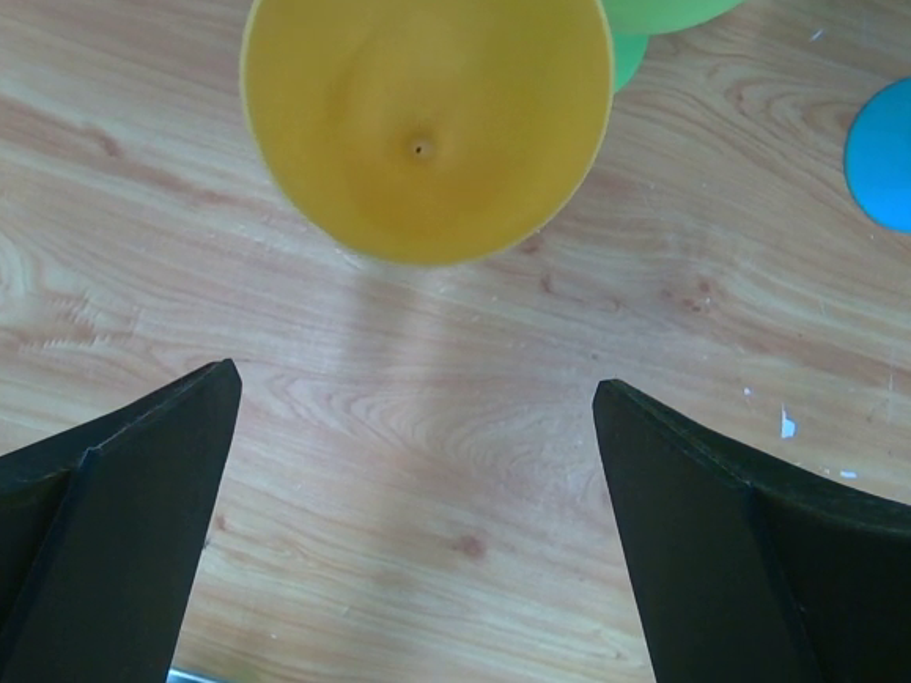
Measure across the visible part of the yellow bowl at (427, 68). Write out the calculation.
Physical size ≈ 8.1 cm
Edges: (244, 95), (609, 95)
Apparent size = 609 - 244 = 365 px
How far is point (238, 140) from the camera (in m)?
0.299
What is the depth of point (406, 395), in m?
0.312
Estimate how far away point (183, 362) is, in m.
0.311
